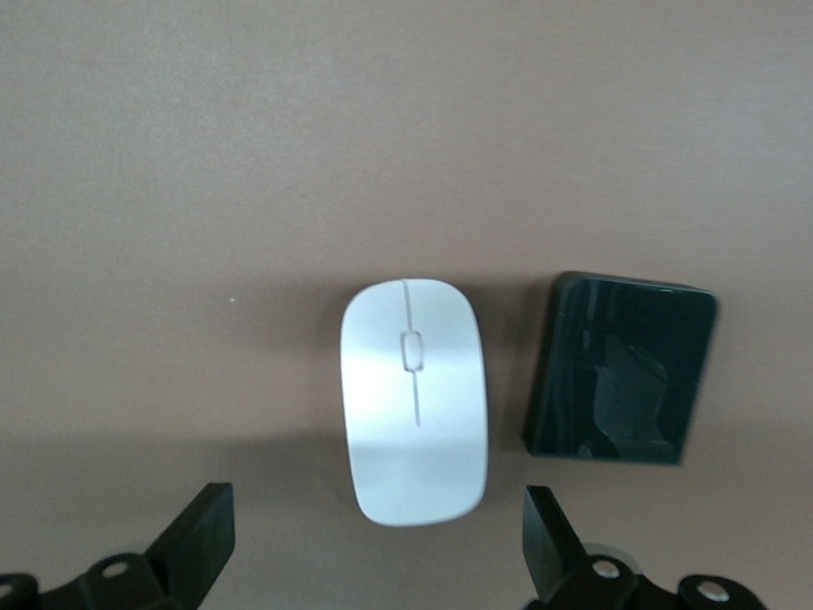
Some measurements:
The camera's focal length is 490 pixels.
what in-plane offset gets the end effector aligned with the mouse in the wrist cam view
11 mm right, then 34 mm up.

Given the gripper's current pointing direction, how far ahead of the fingertips is the mouse?
39 mm.

